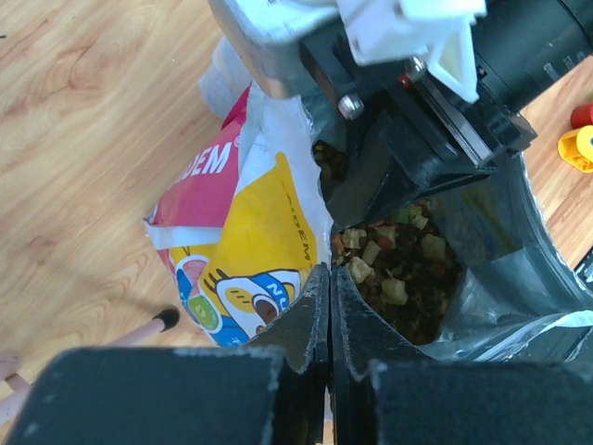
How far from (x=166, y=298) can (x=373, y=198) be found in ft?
0.950

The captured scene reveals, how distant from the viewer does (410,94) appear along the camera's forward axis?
0.428ft

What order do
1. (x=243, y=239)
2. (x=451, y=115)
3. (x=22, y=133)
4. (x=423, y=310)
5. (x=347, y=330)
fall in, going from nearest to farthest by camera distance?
(x=347, y=330) → (x=451, y=115) → (x=243, y=239) → (x=423, y=310) → (x=22, y=133)

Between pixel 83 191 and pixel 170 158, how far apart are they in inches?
3.54

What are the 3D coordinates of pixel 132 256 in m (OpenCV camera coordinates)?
(-0.166, 0.035, 0.425)

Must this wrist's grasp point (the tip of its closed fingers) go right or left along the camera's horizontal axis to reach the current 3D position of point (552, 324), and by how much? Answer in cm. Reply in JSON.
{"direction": "right", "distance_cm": 10.9}

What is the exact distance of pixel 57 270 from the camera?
41.9cm

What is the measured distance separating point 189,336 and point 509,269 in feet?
1.079

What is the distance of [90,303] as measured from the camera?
42.1 cm

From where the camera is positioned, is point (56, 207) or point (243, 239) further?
point (56, 207)

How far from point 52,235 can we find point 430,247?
1.195 ft

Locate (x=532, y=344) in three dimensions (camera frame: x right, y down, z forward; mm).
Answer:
(288, 149, 461)

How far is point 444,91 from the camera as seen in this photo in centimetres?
12.2

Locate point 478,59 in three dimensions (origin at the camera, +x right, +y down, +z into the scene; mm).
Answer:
(62, -56, 132)

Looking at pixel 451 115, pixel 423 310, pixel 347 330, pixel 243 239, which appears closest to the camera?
pixel 347 330

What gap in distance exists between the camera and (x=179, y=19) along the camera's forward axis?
1.404 ft

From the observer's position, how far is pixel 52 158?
418 millimetres

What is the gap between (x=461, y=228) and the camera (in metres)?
0.285

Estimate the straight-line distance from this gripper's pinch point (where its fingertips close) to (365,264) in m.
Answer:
0.179

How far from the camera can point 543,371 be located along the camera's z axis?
3.2 cm

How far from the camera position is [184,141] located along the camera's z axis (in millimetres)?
429

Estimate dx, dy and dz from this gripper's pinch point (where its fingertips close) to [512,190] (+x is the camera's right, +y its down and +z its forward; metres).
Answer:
(0.102, -0.036, 0.054)

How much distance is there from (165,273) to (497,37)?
37.8cm

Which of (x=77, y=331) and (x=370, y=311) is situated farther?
(x=77, y=331)

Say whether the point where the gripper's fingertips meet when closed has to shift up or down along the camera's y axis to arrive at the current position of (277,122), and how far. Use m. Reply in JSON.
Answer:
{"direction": "up", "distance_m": 0.058}

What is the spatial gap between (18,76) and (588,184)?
647 mm

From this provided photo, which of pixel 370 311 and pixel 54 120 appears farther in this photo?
pixel 54 120
